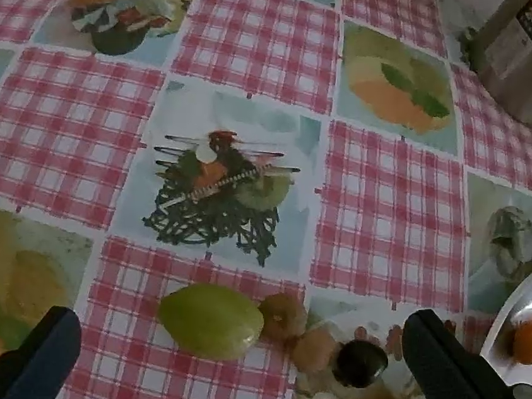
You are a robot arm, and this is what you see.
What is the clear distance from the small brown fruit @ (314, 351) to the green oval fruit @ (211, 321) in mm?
roughly 25 mm

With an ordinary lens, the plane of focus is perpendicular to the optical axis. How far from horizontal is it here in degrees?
roughly 25 degrees

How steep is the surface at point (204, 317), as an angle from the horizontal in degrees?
roughly 11 degrees

